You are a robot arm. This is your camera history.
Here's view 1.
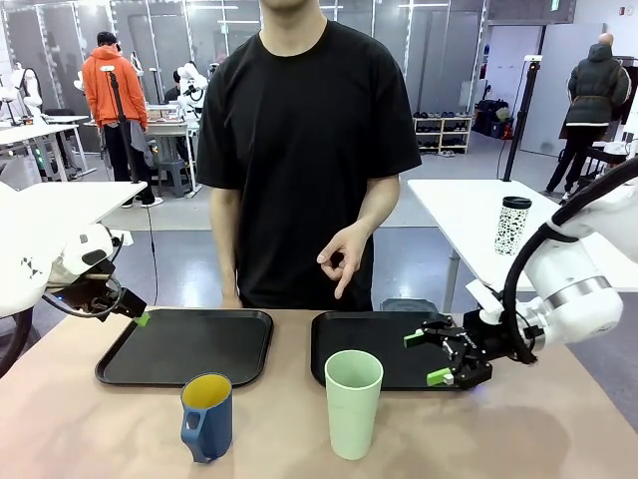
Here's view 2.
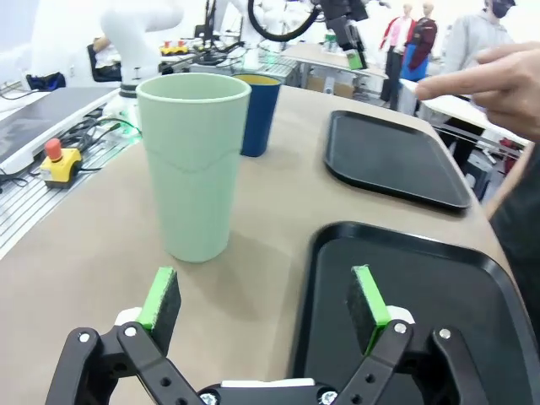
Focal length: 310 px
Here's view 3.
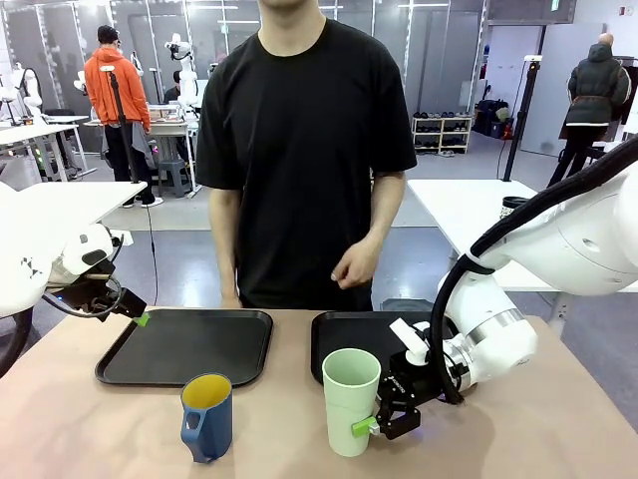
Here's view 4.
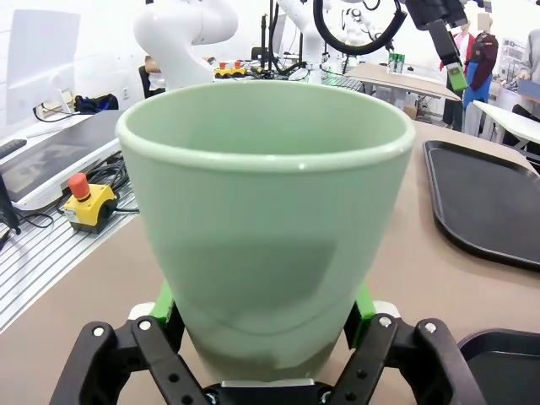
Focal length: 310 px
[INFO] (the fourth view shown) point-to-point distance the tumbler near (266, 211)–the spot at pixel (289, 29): 3.943 metres.
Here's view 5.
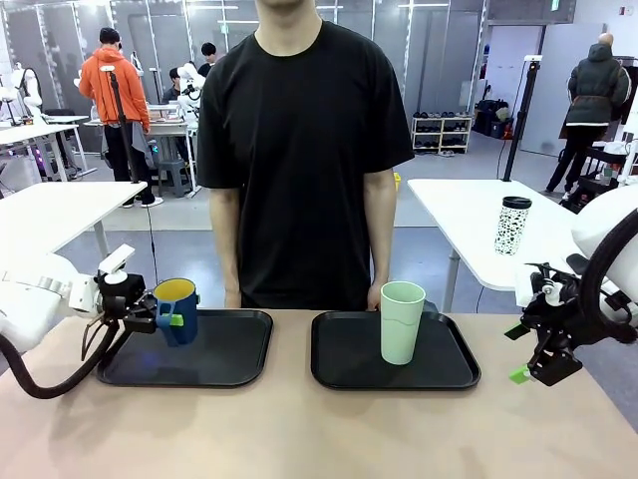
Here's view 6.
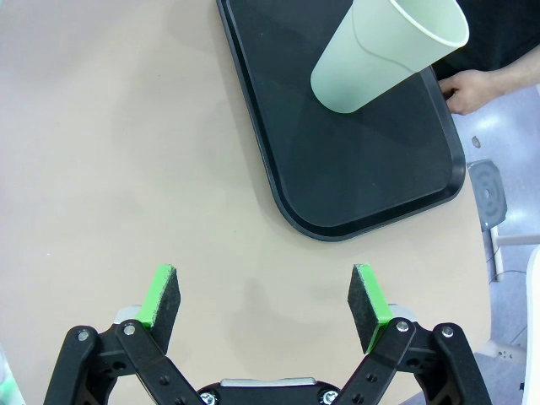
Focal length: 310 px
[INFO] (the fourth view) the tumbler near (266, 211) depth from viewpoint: 0.057 metres.
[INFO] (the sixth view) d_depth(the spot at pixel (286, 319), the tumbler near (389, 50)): 0.089 metres.
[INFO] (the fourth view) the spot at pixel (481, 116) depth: 3.099 metres.
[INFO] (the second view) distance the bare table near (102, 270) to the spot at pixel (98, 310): 0.048 metres.
